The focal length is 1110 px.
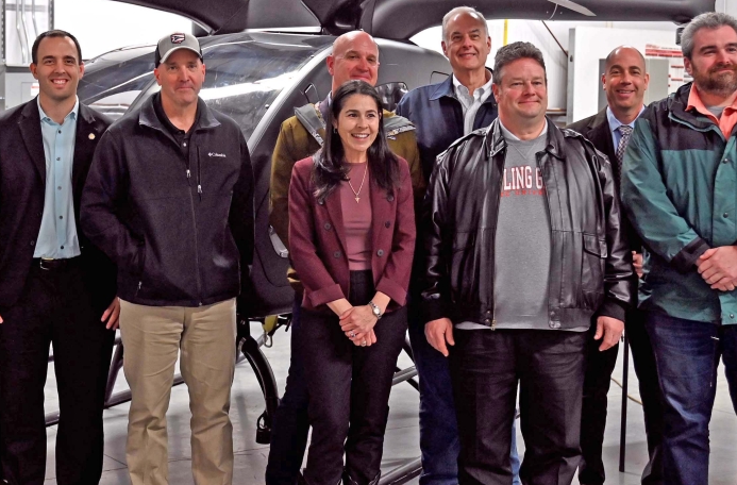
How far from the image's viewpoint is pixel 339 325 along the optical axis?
3705mm

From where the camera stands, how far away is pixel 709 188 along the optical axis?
151 inches

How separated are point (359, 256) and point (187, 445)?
2148mm

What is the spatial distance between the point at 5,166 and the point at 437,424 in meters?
1.89

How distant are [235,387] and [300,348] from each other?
10.4 feet

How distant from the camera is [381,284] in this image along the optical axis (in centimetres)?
370

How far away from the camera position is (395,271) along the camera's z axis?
3.73 metres

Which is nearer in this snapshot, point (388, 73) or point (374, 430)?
point (374, 430)

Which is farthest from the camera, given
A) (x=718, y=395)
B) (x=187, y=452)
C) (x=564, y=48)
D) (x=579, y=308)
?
(x=564, y=48)

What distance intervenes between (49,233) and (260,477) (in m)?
1.66

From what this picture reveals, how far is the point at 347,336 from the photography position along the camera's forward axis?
3711 mm

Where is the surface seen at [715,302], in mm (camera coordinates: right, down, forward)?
(1145, 196, 3825)

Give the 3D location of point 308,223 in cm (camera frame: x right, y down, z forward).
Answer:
(-20, -6, 372)

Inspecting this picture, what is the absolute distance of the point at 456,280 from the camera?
148 inches

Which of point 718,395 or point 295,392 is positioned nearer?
point 295,392

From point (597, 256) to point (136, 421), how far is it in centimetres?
168

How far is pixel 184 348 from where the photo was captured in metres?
3.94

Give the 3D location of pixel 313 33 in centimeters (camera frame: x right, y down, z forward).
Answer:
(-29, -111, 586)

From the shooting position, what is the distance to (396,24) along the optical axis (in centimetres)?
641

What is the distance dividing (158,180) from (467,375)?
1237 millimetres

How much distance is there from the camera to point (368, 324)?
3648mm

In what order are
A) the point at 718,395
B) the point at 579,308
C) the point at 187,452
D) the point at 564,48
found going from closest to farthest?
the point at 579,308, the point at 187,452, the point at 718,395, the point at 564,48

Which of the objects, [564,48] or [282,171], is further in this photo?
[564,48]
